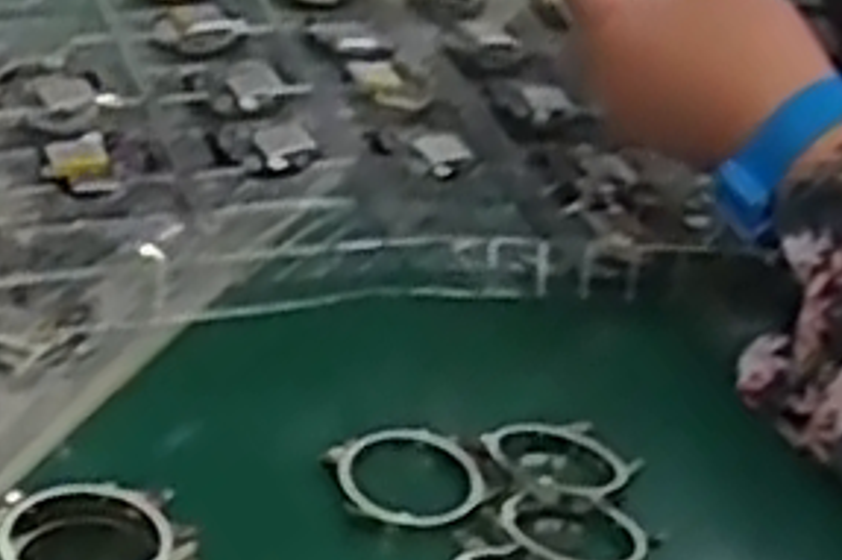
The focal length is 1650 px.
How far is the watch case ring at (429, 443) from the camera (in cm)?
53.6
